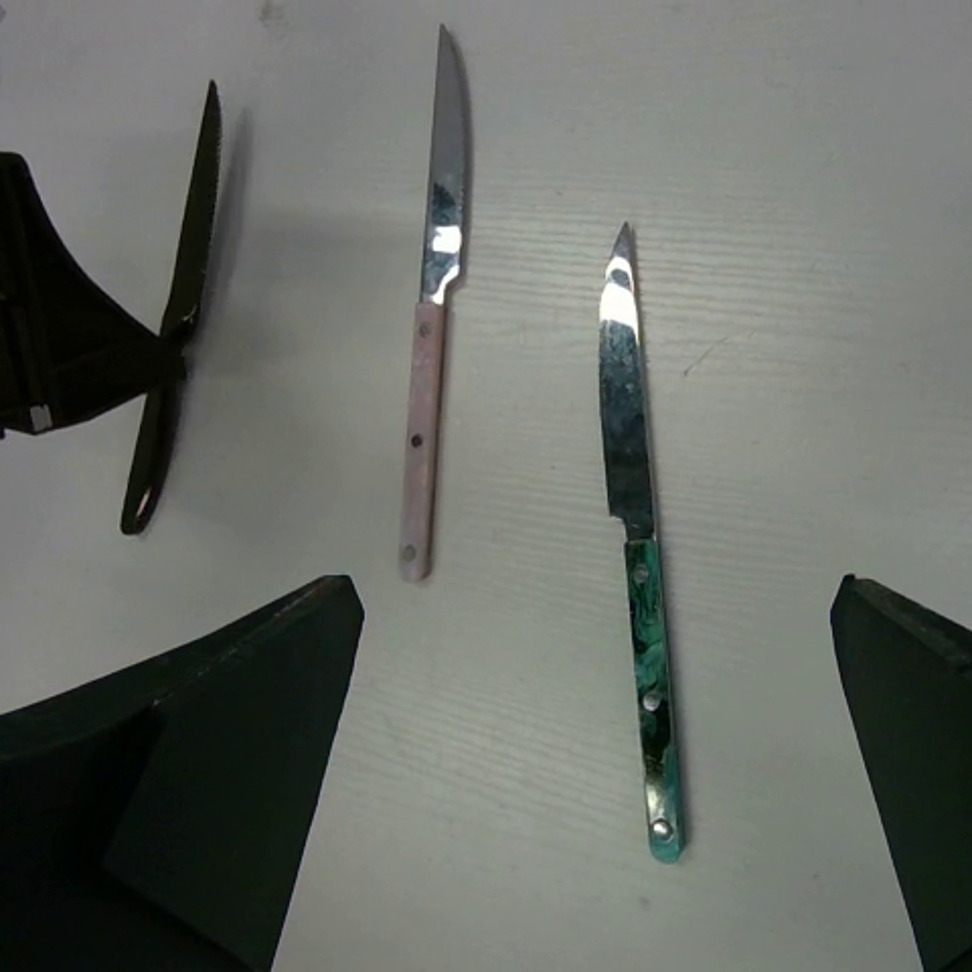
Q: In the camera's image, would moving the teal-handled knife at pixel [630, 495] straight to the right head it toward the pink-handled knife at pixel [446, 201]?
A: no
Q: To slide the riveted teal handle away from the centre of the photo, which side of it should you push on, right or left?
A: left
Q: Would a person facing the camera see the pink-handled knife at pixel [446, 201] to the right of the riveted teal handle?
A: yes
